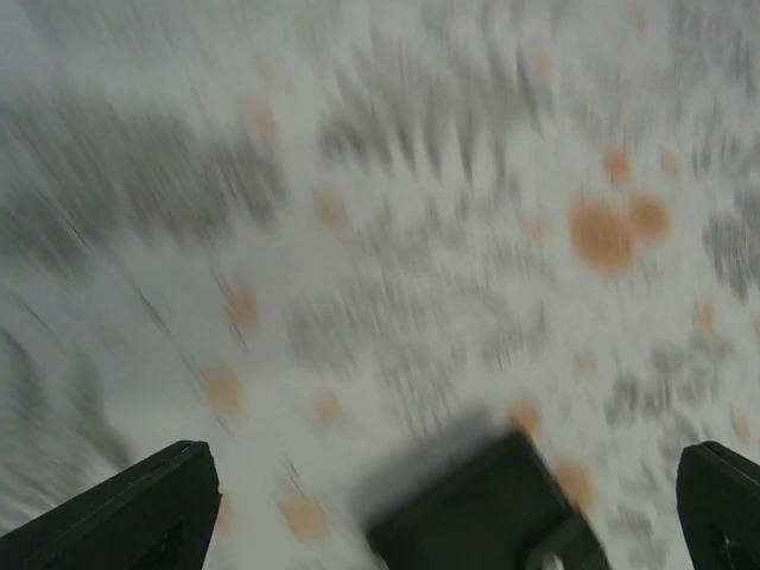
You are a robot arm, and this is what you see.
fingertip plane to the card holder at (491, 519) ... 69 mm
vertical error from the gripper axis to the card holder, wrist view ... down: 94 mm
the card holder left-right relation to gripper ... right
